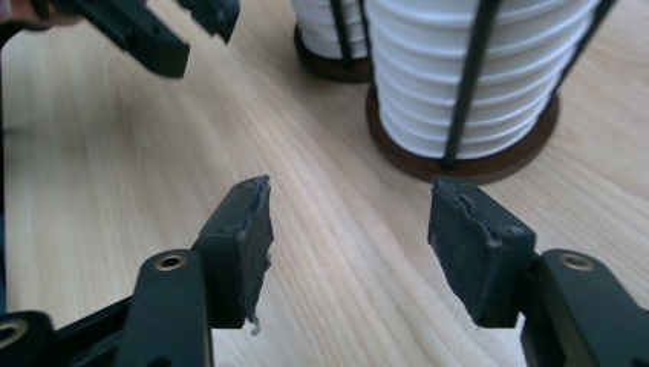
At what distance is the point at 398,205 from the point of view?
188 mm

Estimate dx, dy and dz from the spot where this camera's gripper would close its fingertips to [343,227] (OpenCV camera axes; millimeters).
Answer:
(2, 19, 78)

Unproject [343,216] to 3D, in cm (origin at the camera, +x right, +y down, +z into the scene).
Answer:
(1.1, 1.9, 19.3)

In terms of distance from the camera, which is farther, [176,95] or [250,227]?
[176,95]

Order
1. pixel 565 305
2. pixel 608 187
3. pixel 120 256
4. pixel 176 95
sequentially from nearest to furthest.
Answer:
1. pixel 565 305
2. pixel 608 187
3. pixel 120 256
4. pixel 176 95

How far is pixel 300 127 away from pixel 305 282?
0.347ft

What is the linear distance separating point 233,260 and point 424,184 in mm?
144

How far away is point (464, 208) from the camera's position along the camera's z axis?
8.1 cm

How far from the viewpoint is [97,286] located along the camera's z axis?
21.3 centimetres

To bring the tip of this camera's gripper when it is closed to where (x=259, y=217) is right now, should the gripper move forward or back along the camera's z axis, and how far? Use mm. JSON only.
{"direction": "back", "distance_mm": 31}

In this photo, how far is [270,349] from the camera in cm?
17.0

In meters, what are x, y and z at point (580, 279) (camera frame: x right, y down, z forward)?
(0.047, 0.018, 0.061)

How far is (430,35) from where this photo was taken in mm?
116

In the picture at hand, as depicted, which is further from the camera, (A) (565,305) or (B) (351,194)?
(B) (351,194)

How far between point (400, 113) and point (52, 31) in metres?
0.45

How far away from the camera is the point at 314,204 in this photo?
202 millimetres

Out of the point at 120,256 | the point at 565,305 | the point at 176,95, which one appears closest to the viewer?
the point at 565,305

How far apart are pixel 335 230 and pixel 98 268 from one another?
16.2cm

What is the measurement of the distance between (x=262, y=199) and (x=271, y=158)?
0.469ft

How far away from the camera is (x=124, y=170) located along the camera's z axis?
256 millimetres

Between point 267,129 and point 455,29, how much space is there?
15.5 centimetres

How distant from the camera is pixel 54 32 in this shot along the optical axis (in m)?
0.39

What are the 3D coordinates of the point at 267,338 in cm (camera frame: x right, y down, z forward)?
(-2.9, 8.1, 17.2)

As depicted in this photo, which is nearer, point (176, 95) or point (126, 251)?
point (126, 251)

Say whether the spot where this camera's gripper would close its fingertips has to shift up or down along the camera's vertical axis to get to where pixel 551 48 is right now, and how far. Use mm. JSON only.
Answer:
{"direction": "up", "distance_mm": 56}

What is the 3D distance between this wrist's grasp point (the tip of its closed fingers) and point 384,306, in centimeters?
7.9

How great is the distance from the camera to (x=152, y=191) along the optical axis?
0.24 m
